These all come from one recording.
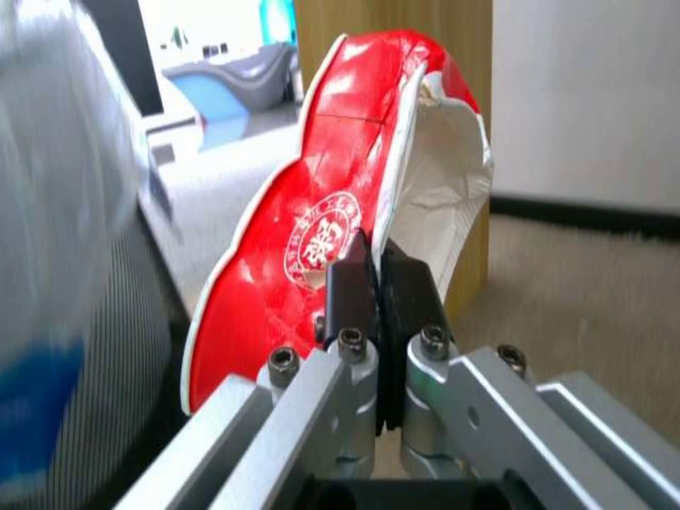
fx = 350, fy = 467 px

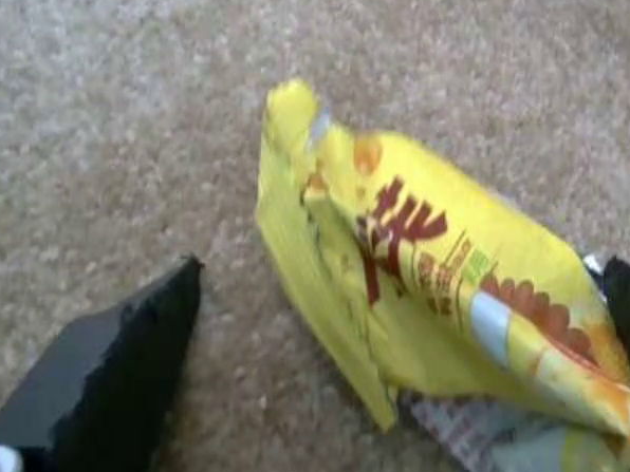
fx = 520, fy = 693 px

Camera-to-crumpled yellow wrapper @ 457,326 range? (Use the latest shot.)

~95 mm

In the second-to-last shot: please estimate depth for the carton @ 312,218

~162 mm

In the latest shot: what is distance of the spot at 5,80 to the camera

~159 mm

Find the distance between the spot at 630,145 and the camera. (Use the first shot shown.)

~723 mm

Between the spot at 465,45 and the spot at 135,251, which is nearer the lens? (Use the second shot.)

The spot at 135,251

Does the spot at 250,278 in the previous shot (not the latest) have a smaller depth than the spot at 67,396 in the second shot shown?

No

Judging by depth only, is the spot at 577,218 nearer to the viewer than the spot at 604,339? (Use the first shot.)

No

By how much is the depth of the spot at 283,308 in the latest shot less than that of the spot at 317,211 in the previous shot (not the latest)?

36 mm

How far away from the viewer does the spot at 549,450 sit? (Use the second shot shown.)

~87 mm

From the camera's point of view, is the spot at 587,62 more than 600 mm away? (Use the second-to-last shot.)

Yes

